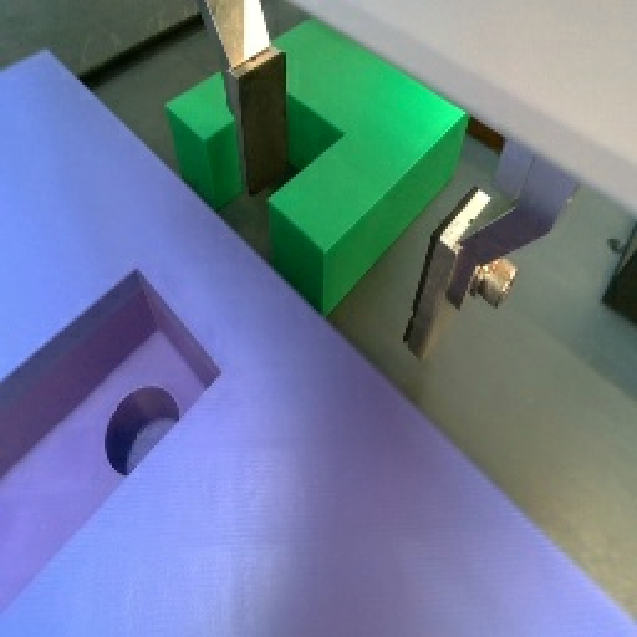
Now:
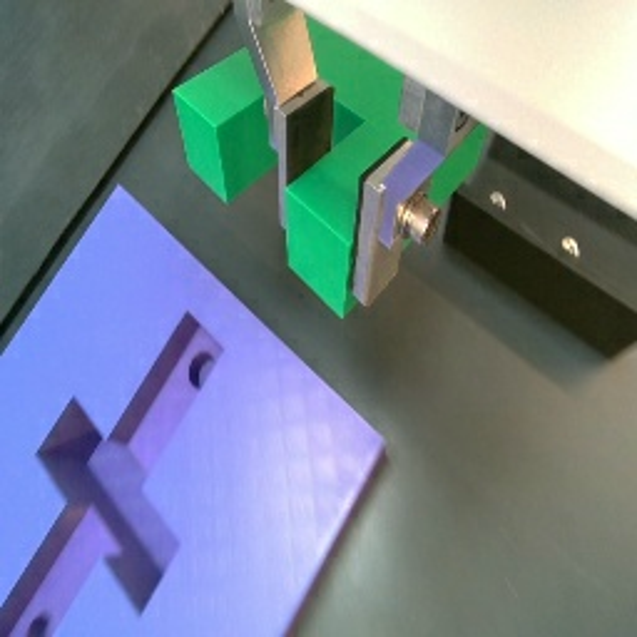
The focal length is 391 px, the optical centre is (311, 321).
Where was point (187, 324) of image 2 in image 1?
[130, 308]
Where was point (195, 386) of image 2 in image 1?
[116, 468]
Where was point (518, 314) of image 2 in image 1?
out of view
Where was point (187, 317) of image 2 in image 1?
[134, 287]
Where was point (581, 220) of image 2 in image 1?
out of view
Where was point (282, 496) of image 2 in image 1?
out of view
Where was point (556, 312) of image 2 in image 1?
out of view
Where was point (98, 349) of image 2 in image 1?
out of view
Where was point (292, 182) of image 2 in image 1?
moved
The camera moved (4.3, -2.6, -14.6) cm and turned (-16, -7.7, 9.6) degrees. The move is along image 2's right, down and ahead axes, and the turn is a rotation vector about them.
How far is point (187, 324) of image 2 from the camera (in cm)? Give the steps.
In image 1: (130, 308)
Lens distortion: small
Without the rotation = (130, 308) rotated by (16, 7.7, -9.6) degrees = (176, 225)
Parallax in y = 225 − 324 = -99 px
Pixels from centre = 225 − 321 = -96 px
Depth = (focal length × move down − pixels from centre × move ahead) / parallax = (391 × (-2.6) − (-96) × (-14.6)) / (-99) = (-1016.6 − 1401.6) / (-99) = -2418.2 / (-99) = 24.4 cm
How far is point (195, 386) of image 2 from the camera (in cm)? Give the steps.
In image 1: (116, 468)
Lens distortion: small, but non-square pixels can throw off triangulation
Estimated depth ≈ 25.5 cm
